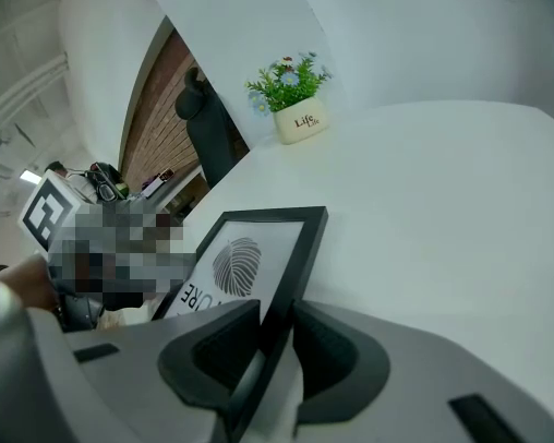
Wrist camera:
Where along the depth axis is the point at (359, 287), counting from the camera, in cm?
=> That's 10.0 centimeters.
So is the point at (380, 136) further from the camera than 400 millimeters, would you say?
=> No
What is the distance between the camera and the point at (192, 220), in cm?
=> Estimated at 31.2 centimeters.
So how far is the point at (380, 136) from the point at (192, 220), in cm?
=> My estimate is 37.0 centimeters.
